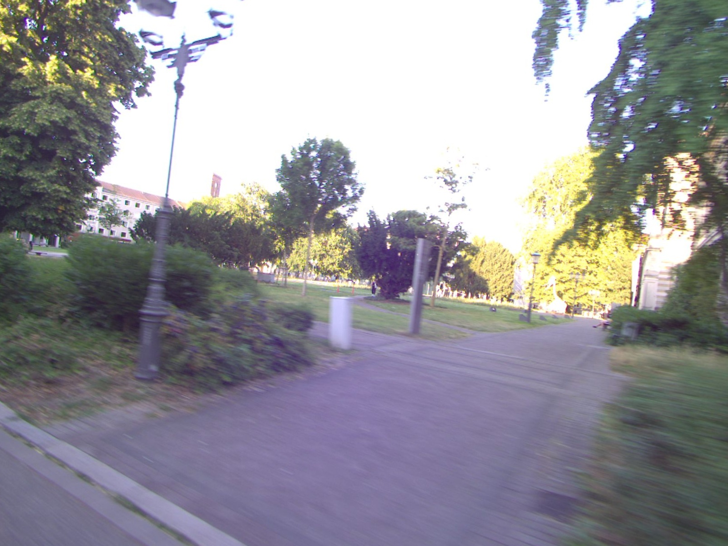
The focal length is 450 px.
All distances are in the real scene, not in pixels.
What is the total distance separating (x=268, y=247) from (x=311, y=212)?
46.3 ft

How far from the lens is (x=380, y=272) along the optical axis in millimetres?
29158

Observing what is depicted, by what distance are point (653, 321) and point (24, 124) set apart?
88.3 ft

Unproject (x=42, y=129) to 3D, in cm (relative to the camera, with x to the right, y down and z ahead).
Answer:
(-1561, -669, 2203)

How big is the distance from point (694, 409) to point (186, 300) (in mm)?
5580

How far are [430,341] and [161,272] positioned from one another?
22.5ft

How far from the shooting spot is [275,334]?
246 inches

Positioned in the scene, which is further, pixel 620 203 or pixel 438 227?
pixel 438 227

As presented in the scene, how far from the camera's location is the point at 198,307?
20.2 feet

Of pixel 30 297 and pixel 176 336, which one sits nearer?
pixel 176 336

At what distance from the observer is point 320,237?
21.5m

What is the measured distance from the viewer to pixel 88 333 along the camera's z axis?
579 centimetres

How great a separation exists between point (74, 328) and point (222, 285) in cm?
272

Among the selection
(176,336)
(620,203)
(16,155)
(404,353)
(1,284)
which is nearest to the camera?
(176,336)

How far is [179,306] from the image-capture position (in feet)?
19.7

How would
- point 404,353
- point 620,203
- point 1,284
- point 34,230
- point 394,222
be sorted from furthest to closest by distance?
point 394,222 > point 34,230 > point 620,203 > point 404,353 > point 1,284

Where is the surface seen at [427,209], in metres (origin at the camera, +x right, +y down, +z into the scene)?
(3.77, -3.67, 26.93)

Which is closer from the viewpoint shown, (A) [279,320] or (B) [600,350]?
(A) [279,320]

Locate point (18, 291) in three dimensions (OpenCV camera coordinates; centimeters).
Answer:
(-476, 25, 619)

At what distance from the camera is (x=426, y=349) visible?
29.8 feet

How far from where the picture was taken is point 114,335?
5621 mm

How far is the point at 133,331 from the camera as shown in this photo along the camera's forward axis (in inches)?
234

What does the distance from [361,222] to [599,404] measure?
2378cm
